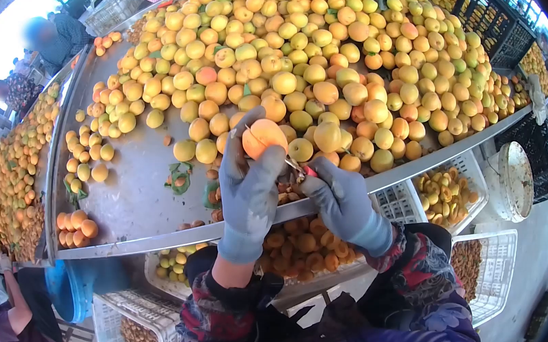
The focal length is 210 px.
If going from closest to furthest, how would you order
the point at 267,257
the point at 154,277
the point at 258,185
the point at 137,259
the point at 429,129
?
the point at 258,185
the point at 429,129
the point at 267,257
the point at 154,277
the point at 137,259

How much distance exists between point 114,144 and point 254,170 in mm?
515

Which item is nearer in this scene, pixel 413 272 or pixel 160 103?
pixel 413 272

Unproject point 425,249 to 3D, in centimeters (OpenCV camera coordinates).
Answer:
(21.9, 11.2, 22.7)

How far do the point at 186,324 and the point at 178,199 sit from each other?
247mm

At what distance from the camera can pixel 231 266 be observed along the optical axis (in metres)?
0.23

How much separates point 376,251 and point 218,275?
198 mm

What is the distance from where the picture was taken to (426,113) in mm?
377

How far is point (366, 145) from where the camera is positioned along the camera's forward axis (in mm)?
352

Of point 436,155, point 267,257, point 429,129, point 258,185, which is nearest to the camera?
point 258,185

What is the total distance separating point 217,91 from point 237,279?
36.7 centimetres

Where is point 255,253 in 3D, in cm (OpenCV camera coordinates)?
(-2.1, 9.4, 22.6)

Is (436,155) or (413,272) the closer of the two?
(413,272)

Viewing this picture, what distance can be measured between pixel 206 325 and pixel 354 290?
2.100 ft

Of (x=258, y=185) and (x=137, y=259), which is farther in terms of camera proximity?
(x=137, y=259)

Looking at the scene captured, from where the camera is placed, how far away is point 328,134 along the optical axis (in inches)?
12.73

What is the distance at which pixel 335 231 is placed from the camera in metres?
0.23

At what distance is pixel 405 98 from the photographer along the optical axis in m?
0.37

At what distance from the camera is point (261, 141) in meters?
0.20

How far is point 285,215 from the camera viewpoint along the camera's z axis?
36.7 centimetres

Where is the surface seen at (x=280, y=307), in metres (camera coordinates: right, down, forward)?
(0.032, 0.504, 0.658)

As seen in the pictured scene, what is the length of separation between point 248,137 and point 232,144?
2.2cm

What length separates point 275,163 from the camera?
192mm
